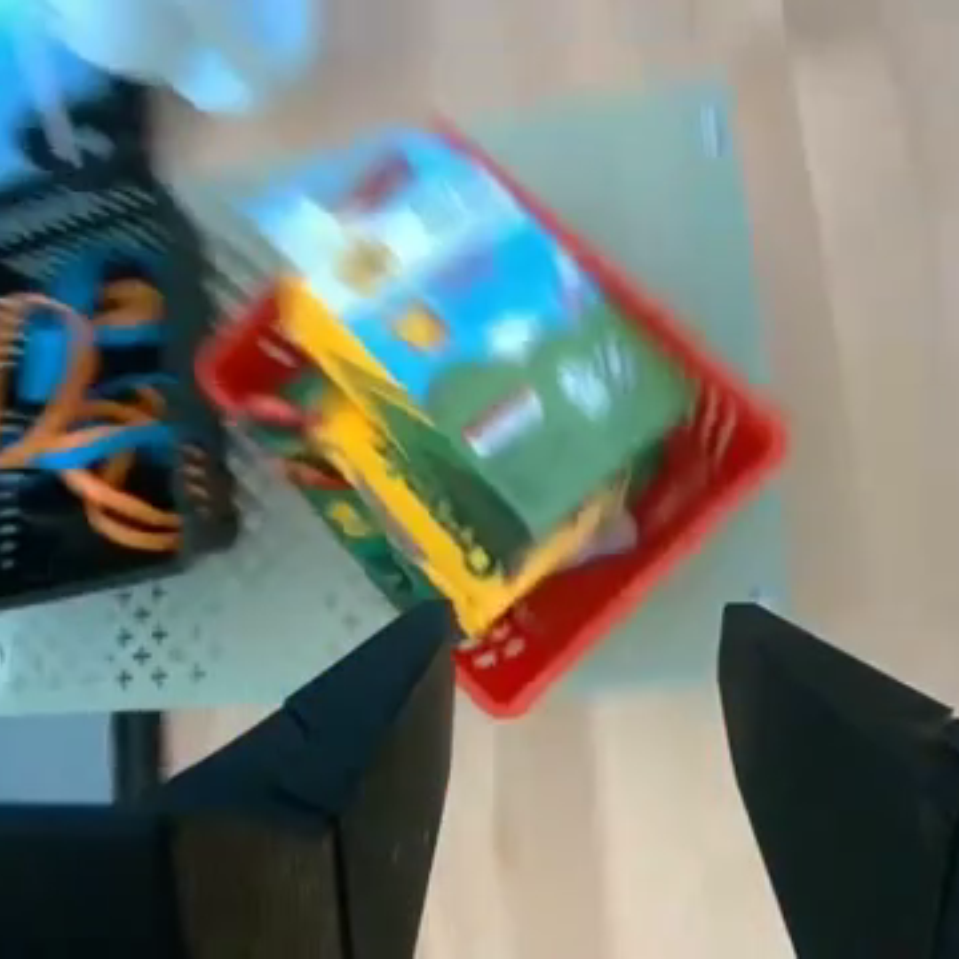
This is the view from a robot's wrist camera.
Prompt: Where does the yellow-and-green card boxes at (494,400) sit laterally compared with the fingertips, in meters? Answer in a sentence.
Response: The lateral offset of the yellow-and-green card boxes at (494,400) from the gripper fingertips is 0.012 m left.

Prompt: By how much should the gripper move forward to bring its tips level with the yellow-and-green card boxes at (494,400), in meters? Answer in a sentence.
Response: The forward offset of the yellow-and-green card boxes at (494,400) from the gripper's fingertips along the tool axis is 0.126 m.

